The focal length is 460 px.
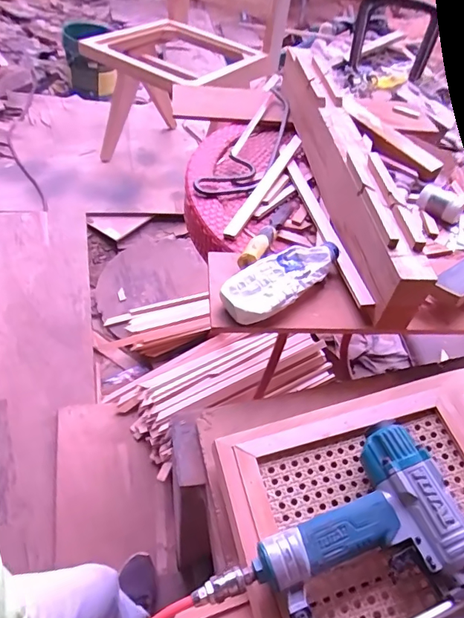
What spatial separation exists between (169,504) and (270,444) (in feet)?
2.618

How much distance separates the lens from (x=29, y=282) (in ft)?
4.904

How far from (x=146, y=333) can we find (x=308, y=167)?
2.374 feet

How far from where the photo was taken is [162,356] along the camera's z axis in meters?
1.420

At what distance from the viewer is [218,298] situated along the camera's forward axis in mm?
633

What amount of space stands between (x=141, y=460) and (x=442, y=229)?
0.956 m

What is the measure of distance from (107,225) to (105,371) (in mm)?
587

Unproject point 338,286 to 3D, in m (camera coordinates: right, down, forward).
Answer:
(0.160, -0.034, 0.682)

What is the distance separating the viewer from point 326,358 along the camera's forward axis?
1.338 meters

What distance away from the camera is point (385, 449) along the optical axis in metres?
0.485

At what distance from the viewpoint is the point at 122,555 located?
1147mm

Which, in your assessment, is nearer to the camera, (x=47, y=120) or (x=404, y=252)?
(x=404, y=252)

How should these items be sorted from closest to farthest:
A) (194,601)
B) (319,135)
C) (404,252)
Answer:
1. (194,601)
2. (404,252)
3. (319,135)

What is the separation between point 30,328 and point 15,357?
0.102m

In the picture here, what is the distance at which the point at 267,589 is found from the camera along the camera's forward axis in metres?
0.440

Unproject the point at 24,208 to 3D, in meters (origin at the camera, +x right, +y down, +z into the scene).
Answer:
(-0.735, -0.357, 1.614)

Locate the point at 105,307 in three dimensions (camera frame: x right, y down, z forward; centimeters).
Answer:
(-42.5, -0.4, 152.7)

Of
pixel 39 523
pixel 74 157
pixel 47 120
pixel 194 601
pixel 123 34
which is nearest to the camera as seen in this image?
pixel 194 601

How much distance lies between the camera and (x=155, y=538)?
1175 millimetres

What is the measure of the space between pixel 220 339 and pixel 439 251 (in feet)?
2.400

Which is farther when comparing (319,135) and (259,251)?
(319,135)

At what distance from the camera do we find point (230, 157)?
0.916 m
